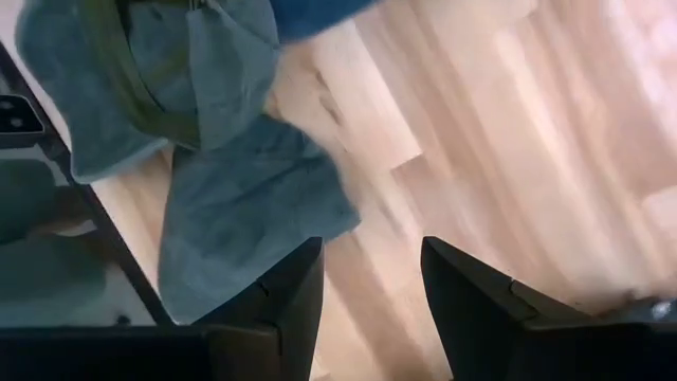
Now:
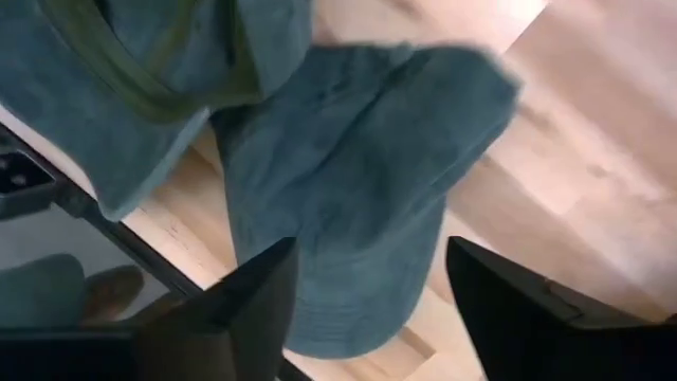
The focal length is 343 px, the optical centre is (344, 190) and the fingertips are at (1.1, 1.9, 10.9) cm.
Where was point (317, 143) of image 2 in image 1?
[241, 183]
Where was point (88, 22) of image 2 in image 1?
[111, 33]
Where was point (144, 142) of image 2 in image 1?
[119, 134]
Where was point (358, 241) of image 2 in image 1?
[234, 262]
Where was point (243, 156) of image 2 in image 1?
[185, 174]
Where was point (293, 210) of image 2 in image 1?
[204, 224]
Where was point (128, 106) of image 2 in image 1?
[119, 101]
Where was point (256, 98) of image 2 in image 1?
[197, 151]
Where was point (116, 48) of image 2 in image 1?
[126, 56]
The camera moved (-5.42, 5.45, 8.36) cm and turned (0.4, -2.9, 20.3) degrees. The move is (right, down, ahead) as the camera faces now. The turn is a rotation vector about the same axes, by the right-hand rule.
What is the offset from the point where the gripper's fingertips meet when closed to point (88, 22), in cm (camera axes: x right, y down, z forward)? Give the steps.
Same point in image 1: (111, 33)
Lens distortion: small
Without the rotation = (111, 33) rotated by (-0.4, 2.9, -20.3) degrees = (98, 125)
Parallax in y = 125 − 22 = 103 px
Pixels from centre = 125 − 190 = -65 px
Depth = (focal length × move down − pixels from centre × move ahead) ÷ parallax = (343 × 5.45 − (-65) × 8.36) ÷ 103 = (1869.35 − (-543.4)) ÷ 103 = 2412.75 ÷ 103 = 23.4 cm
Right of the camera ≈ -17.7 cm
Down from the camera ≈ -11.6 cm
Offset = (right, down, depth) − fingertips = (-17.7, -11.6, 23.4) − (1.1, 1.9, 10.9) = (-18.8, -13.5, 12.5) cm
Is that point where the fingertips would close? no
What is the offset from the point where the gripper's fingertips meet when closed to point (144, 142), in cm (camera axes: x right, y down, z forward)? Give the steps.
Same point in image 1: (119, 134)
Lens distortion: small
Without the rotation = (119, 134) rotated by (-0.4, 2.9, -20.3) degrees = (138, 214)
Parallax in y = 214 − 142 = 72 px
Pixels from centre = 214 − 190 = 24 px
Depth = (focal length × move down − pixels from centre × move ahead) ÷ parallax = (343 × 5.45 − 24 × 8.36) ÷ 72 = (1869.35 − 200.64) ÷ 72 = 1668.71 ÷ 72 = 23.2 cm
Right of the camera ≈ -13.7 cm
Down from the camera ≈ -3.3 cm
Offset = (right, down, depth) − fingertips = (-13.7, -3.3, 23.2) − (1.1, 1.9, 10.9) = (-14.8, -5.2, 12.3) cm
Is that point where the fingertips would close? no
